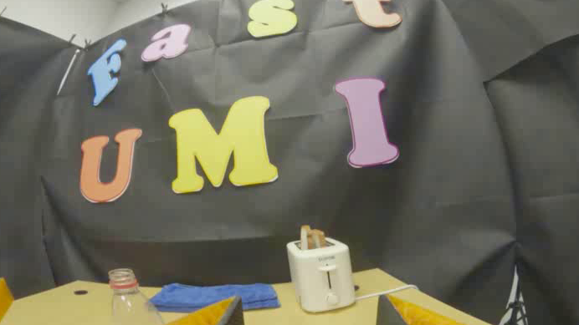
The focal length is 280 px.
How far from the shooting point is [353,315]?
0.467m

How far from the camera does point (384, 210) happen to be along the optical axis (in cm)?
74.7

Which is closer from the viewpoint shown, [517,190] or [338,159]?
[517,190]

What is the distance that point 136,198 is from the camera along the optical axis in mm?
854

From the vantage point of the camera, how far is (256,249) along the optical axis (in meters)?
0.775

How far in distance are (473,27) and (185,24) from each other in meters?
1.276

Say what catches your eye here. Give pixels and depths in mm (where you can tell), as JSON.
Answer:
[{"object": "bottle", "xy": [127, 304], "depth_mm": 197}, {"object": "blue cloth", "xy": [212, 297]}]

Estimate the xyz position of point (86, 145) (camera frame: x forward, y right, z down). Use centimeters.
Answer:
(95.7, -92.0, -10.7)

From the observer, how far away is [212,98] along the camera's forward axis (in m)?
0.934

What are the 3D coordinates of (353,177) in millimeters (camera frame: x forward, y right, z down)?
(773, 188, 49)

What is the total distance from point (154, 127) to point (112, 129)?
242mm

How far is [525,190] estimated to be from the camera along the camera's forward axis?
1.567ft

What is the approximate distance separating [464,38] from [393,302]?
40.89 inches

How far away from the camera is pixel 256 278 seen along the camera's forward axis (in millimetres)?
767

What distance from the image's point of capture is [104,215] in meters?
0.847

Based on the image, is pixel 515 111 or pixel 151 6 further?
pixel 151 6

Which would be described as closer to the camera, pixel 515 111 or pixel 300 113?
pixel 515 111

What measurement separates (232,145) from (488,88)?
2.801 ft
